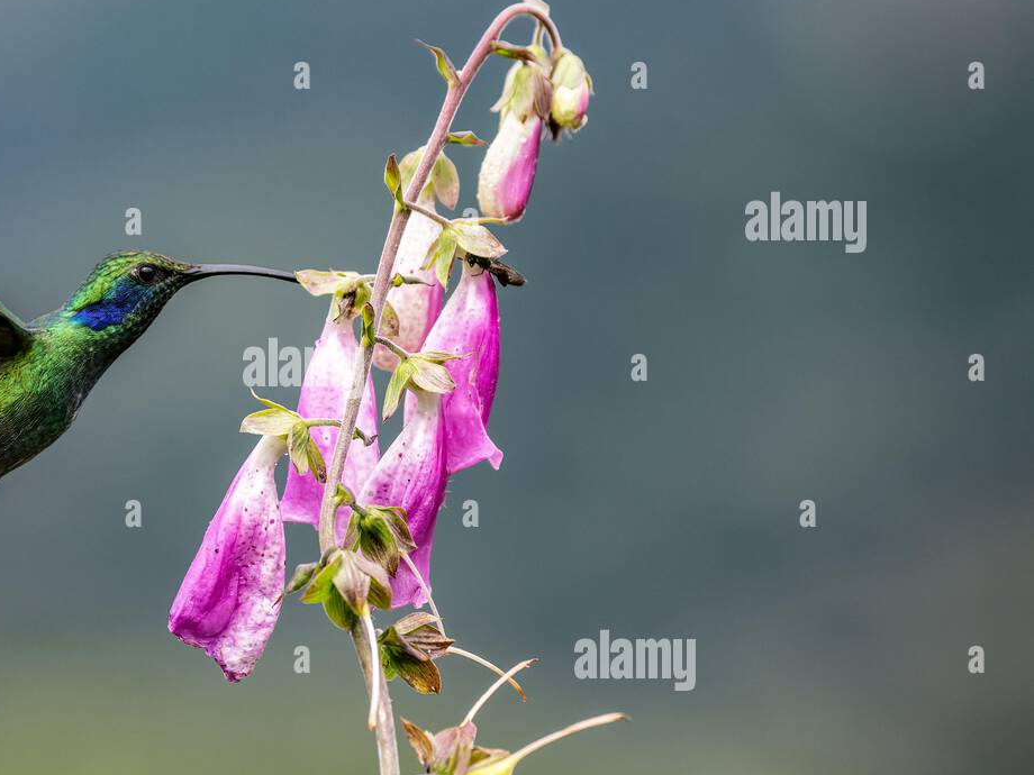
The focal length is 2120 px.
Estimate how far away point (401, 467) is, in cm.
37.9
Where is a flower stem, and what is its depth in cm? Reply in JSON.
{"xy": [360, 392], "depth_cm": 35.2}
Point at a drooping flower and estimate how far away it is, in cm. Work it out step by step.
Position in the image: (238, 570)
Edges: (217, 663), (268, 436)
Apparent size = sqrt((268 - 217)^2 + (663 - 436)^2) = 233 px
True size ≈ 4.2 cm
Distance = focal length * true size / apparent size = 2120 * 4.2 / 233 = 38.2 cm
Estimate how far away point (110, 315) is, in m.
0.47
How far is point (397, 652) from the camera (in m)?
0.37
